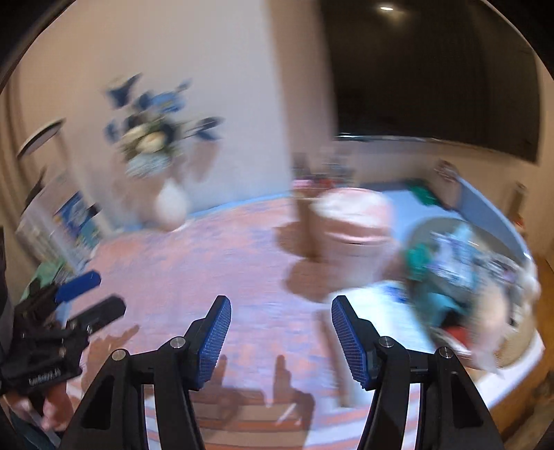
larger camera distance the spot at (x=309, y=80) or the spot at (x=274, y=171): spot at (x=274, y=171)
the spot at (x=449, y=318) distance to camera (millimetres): 167
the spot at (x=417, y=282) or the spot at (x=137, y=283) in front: spot at (x=417, y=282)
